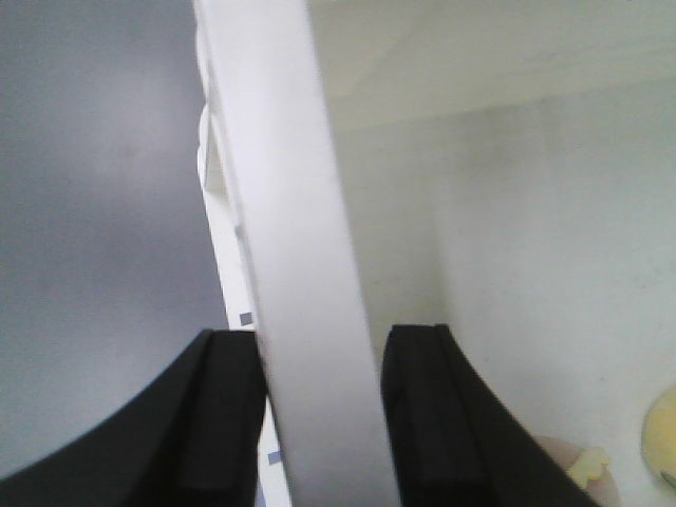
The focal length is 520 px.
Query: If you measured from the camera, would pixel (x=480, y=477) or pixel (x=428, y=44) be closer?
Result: pixel (x=480, y=477)
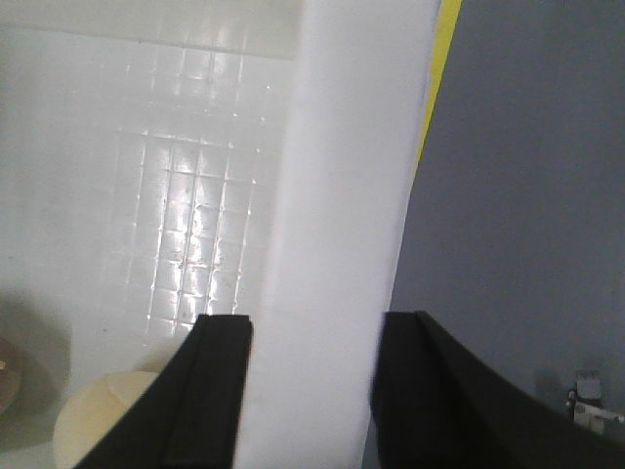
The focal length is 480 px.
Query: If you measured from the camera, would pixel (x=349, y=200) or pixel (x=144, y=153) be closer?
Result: pixel (x=349, y=200)
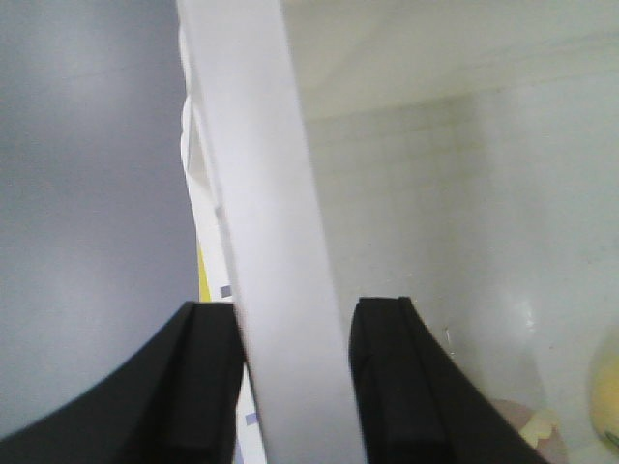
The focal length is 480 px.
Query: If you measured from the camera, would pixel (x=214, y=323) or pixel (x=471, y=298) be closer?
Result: pixel (x=214, y=323)
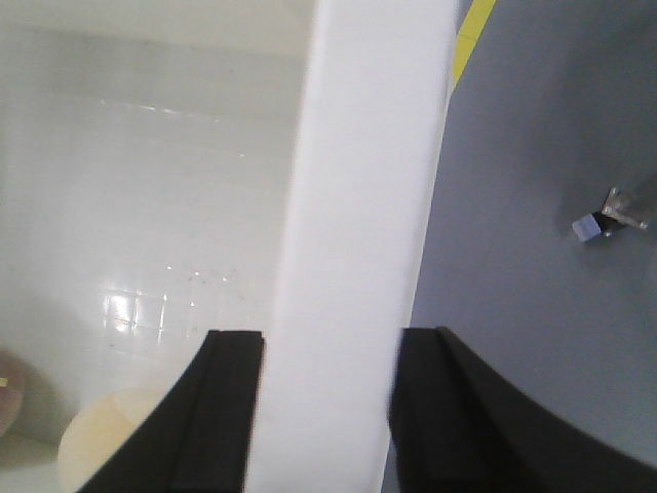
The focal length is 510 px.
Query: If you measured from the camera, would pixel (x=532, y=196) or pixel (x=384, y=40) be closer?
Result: pixel (x=384, y=40)
